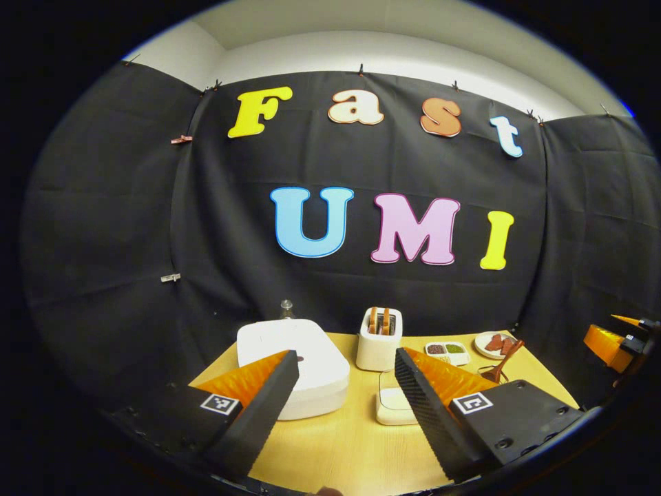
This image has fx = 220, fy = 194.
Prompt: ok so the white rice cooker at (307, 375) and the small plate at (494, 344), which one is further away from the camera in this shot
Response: the small plate

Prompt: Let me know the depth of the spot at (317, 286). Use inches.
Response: 34.3 in

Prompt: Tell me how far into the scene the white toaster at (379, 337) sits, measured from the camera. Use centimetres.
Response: 55.1 cm

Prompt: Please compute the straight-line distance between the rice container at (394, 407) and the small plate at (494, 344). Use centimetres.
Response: 49.6 cm

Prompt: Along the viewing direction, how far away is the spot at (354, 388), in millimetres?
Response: 506 mm

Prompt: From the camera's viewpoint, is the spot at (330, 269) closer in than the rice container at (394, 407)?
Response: no

